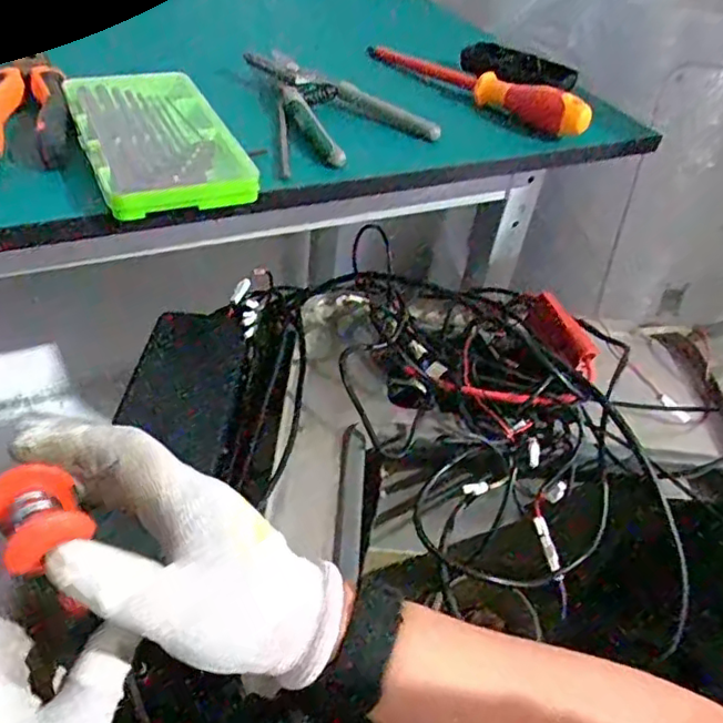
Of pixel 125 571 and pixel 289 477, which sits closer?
pixel 125 571

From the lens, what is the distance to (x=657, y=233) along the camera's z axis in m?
0.862

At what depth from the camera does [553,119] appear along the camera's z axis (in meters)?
0.550

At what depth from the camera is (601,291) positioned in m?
0.924

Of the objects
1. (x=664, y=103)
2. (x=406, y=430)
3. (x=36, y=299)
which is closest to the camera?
(x=406, y=430)

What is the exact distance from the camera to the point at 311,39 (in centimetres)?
73.0

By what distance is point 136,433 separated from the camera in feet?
0.890

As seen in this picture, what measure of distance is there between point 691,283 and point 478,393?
56.7 cm

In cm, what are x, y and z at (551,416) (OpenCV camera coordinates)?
(14.0, 4.0, 47.8)

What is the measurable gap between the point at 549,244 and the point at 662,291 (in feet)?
0.551

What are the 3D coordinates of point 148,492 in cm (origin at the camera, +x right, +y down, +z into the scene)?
(-8.7, 5.3, 26.4)

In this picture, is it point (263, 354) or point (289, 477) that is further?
point (263, 354)

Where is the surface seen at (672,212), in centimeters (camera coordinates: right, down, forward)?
(40.1, -19.2, 83.8)

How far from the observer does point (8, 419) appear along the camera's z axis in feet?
3.916

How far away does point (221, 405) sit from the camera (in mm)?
494

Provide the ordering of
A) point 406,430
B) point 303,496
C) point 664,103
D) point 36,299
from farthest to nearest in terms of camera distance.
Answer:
point 36,299 > point 664,103 > point 406,430 > point 303,496

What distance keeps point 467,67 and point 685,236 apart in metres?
0.408

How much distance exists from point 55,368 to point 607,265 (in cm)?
97.2

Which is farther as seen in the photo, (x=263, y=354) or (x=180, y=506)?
(x=263, y=354)

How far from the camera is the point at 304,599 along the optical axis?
27.3cm

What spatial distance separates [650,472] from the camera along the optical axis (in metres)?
0.454

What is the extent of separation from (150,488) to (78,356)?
3.460 ft

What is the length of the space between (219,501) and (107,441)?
0.052m
